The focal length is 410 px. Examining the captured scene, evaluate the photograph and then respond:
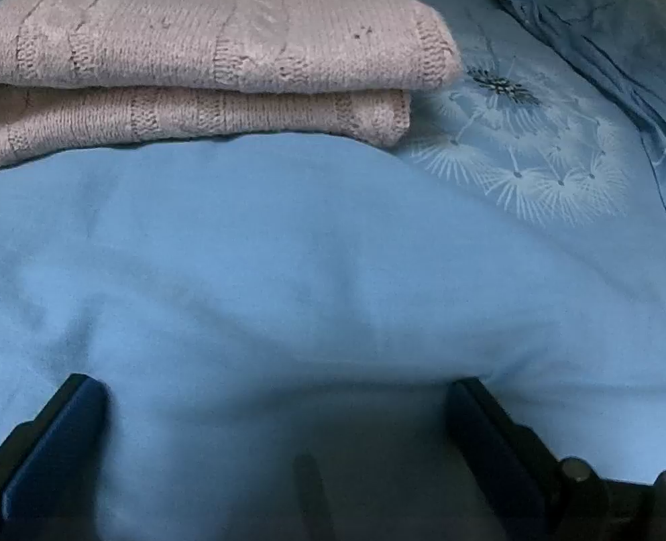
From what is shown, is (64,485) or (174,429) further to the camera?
(174,429)

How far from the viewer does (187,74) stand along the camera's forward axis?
0.413ft

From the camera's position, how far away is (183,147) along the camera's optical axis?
153 millimetres

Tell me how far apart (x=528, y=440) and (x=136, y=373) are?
0.098 m

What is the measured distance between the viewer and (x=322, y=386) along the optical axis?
10.4 cm

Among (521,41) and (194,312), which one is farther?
(521,41)

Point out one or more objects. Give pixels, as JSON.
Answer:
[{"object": "darker blue cloth", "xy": [627, 33]}]

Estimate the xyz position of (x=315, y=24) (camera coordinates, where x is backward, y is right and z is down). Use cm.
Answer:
(-14.1, -0.4, -9.6)

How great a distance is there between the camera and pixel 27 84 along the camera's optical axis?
113mm

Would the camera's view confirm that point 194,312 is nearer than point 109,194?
Yes

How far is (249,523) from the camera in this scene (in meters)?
0.081

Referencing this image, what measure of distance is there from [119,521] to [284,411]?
51 mm

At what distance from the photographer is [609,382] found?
0.379 ft

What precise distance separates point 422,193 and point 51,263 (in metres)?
0.133

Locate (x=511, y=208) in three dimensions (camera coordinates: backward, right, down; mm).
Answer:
(-158, 74, -25)

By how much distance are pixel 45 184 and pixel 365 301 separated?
0.433 feet

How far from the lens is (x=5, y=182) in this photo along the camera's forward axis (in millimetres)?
131

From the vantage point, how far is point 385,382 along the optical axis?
10.7 centimetres
